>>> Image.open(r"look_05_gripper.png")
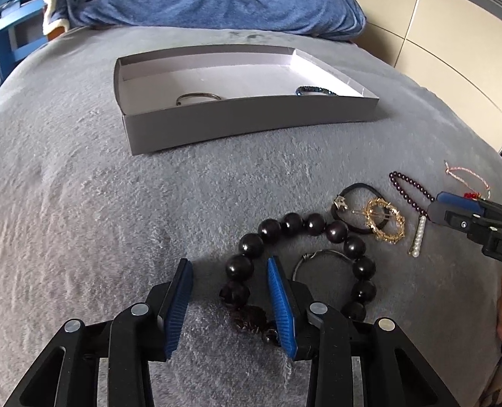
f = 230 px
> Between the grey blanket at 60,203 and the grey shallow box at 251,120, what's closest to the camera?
The grey blanket, it seems.
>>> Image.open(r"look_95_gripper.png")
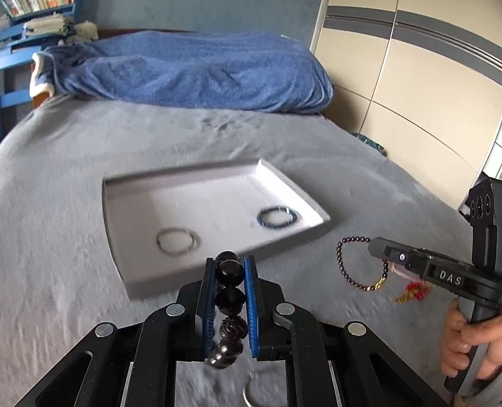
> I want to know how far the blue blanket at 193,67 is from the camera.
Roughly 84.1 centimeters from the viewpoint.
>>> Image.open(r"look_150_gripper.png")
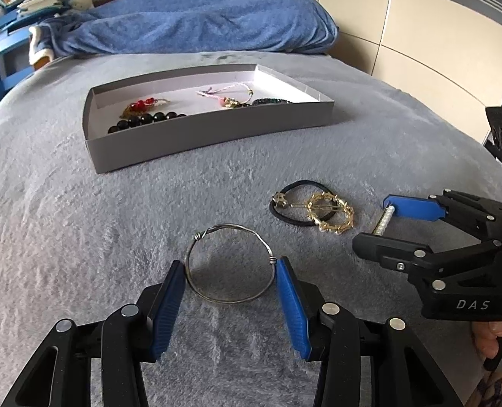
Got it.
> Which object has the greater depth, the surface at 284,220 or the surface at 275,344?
Probably the surface at 284,220.
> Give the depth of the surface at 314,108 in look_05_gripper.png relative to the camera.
I'd estimate 20.8 centimeters.
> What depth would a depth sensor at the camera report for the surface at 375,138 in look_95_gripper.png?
Depth: 140.4 centimeters.
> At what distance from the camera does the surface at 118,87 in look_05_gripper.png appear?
Looks like 18.4 centimeters.
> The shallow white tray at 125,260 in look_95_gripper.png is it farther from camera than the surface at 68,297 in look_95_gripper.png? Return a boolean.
true
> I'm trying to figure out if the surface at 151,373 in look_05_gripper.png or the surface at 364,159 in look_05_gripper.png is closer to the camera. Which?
The nearer one is the surface at 151,373 in look_05_gripper.png.
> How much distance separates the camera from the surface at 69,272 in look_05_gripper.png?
Roughly 9.8 centimeters.
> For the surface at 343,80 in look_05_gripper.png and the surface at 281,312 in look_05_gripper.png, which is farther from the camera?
The surface at 343,80 in look_05_gripper.png, I'd say.
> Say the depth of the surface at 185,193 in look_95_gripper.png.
About 36.6 centimeters from the camera.
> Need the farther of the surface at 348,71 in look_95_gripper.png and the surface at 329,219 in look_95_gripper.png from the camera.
The surface at 348,71 in look_95_gripper.png is farther.
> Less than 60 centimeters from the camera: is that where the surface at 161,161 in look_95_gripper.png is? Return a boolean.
true
